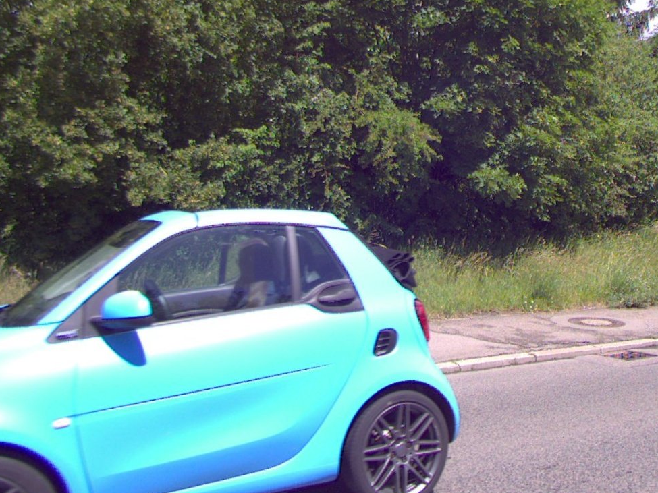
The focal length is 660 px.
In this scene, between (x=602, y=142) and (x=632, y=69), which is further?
(x=632, y=69)

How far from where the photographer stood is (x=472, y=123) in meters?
13.0

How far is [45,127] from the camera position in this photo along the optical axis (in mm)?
9323

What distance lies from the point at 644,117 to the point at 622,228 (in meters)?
2.99

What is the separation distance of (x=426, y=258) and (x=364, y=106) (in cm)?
962

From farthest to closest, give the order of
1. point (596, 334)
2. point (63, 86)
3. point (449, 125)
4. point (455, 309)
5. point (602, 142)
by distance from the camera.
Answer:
point (602, 142) → point (449, 125) → point (63, 86) → point (596, 334) → point (455, 309)

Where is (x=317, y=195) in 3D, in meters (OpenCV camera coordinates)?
(-0.20, -0.95, 12.82)

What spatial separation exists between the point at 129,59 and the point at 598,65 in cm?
1049

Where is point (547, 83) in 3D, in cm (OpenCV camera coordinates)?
(518, -371, 1505)

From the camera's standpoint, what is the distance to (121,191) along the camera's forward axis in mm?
10966

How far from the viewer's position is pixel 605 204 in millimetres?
16551

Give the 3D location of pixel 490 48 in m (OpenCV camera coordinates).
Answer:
(3.17, -3.71, 12.52)

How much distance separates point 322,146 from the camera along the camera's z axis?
1225 cm

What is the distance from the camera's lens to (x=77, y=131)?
9.47 meters

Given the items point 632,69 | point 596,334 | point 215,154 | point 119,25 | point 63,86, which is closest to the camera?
point 596,334

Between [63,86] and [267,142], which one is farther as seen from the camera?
[267,142]

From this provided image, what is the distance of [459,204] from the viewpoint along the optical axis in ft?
49.0

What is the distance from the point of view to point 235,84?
11.3 meters

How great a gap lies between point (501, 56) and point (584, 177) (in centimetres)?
319

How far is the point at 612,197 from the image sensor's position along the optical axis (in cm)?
1528

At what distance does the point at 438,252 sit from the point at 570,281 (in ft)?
24.4

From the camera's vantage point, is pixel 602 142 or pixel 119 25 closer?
pixel 119 25

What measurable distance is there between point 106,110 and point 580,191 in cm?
1030
